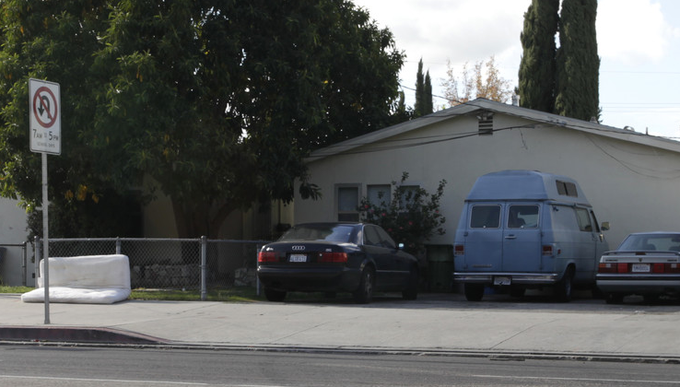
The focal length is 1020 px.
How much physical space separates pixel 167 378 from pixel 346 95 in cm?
1843

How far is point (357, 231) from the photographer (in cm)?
1935

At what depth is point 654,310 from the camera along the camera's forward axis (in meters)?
17.4

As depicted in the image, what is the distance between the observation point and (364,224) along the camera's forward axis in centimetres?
1981

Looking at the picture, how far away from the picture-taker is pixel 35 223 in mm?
27260

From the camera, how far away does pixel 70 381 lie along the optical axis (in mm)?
9978

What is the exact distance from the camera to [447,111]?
2545cm

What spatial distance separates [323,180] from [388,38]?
19.9 feet

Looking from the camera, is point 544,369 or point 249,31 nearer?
point 544,369

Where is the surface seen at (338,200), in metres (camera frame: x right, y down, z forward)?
(-0.03, 0.18, 26.81)

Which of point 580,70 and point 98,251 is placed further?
point 580,70

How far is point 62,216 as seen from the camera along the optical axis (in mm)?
26712

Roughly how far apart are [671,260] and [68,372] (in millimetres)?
11986

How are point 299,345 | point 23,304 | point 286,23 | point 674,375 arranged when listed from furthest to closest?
point 286,23
point 23,304
point 299,345
point 674,375

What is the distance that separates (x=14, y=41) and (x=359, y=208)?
8791 mm

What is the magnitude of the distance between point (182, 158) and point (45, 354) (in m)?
10.1

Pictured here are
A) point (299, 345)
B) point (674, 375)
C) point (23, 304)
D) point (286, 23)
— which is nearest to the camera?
point (674, 375)

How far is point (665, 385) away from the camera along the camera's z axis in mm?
9609

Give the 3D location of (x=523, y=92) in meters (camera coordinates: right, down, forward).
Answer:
(7.31, -4.01, 40.60)

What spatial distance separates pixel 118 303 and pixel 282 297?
310 centimetres

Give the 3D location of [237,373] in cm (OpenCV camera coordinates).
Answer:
(-107, 187, 1062)

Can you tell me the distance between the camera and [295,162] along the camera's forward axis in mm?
24153

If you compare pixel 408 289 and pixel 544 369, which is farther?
pixel 408 289
